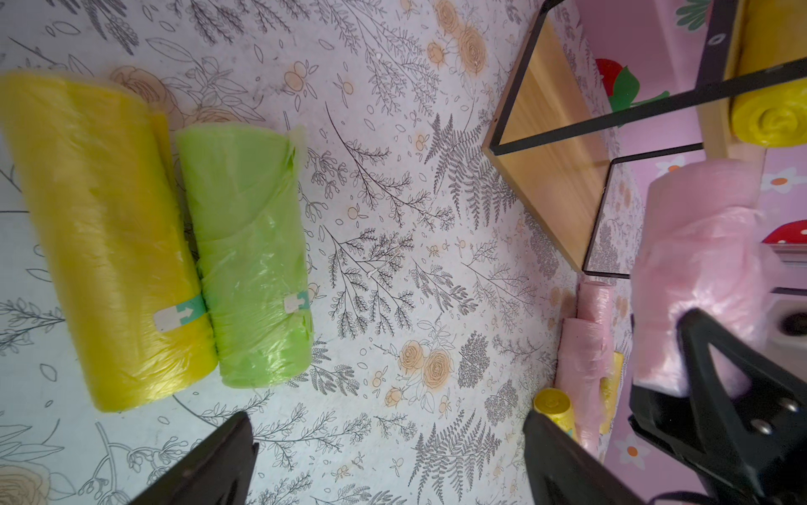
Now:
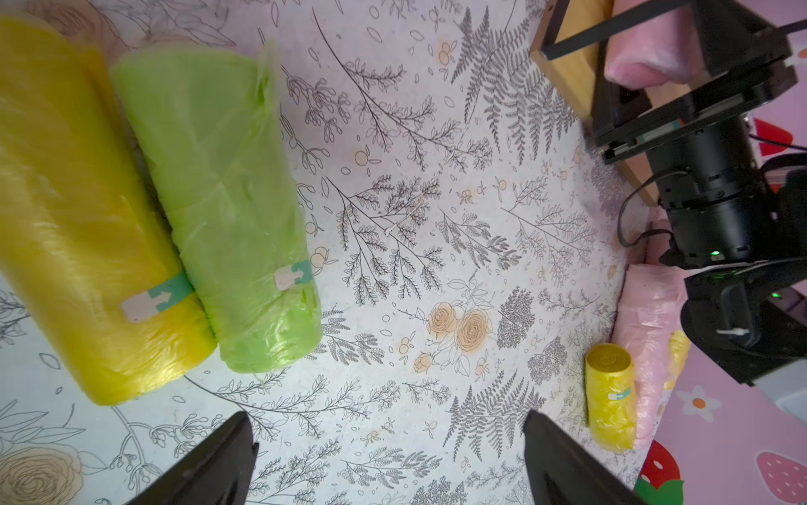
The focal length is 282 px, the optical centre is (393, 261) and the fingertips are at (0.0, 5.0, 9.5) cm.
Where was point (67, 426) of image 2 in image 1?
[46, 444]
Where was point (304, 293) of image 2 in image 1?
[304, 318]
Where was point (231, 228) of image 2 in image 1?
[255, 258]
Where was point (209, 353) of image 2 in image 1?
[210, 371]
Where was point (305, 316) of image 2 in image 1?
[303, 338]
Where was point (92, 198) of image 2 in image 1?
[150, 225]
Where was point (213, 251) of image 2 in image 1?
[236, 276]
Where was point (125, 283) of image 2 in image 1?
[159, 297]
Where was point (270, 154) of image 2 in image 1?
[291, 205]
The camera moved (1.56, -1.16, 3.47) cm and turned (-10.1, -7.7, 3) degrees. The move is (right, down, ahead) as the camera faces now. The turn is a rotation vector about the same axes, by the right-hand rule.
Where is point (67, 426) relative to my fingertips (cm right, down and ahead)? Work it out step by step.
Same point in image 1: (46, 444)
Lens distortion: small
Without the rotation = (46, 444) rotated by (10.1, 7.7, -3) degrees = (158, 375)
Parallax in x = 158 - 67 = 91 px
Pixels from centre = 158 - 393 = -235 px
Depth = (focal length * move right - pixels from centre * move ahead) / parallax = (282 * 1.56 - (-235) * 3.47) / 91 = (439.92 - (-815.45)) / 91 = 1255.37 / 91 = 13.8 cm
Right of the camera ~ -16.1 cm
Down from the camera ~ 7.6 cm
Offset = (right, down, depth) - fingertips = (-16.1, 7.6, 13.8) - (0.0, 5.0, 9.5) = (-16.1, 2.6, 4.3) cm
Is that point where the fingertips would close? no
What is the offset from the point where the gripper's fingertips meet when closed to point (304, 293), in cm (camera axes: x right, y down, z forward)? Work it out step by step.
Same point in image 1: (304, 318)
Lens distortion: small
Without the rotation = (304, 318) rotated by (10.1, 7.7, -3) degrees = (347, 270)
Parallax in x = 347 - 304 = 43 px
Pixels from centre = 347 - 393 = -46 px
Depth = (focal length * move right - pixels from centre * move ahead) / parallax = (282 * 1.56 - (-46) * 3.47) / 43 = (439.92 - (-159.62)) / 43 = 599.54 / 43 = 13.9 cm
Right of the camera = (x - centre x) * depth / focal length = (304 - 393) * 13.9 / 282 = -4.4 cm
Down from the camera = (y - centre y) * depth / focal length = (293 - 261) * 13.9 / 282 = 1.6 cm
Offset = (right, down, depth) - fingertips = (-4.4, 1.6, 13.9) - (0.0, 5.0, 9.5) = (-4.4, -3.4, 4.4) cm
Is that point where the fingertips would close? no
